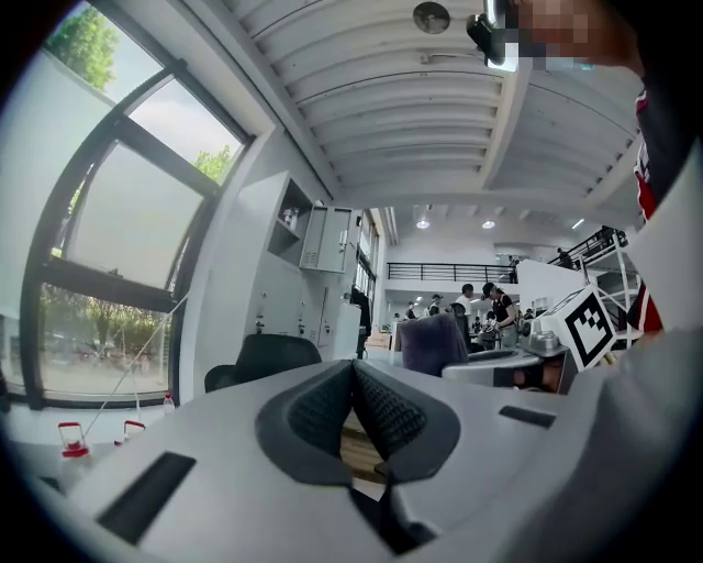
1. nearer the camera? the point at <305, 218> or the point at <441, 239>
The point at <305, 218> is in front.
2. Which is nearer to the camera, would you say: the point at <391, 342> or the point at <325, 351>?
The point at <325, 351> is closer to the camera.
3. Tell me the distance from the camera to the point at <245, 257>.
About 67 cm.
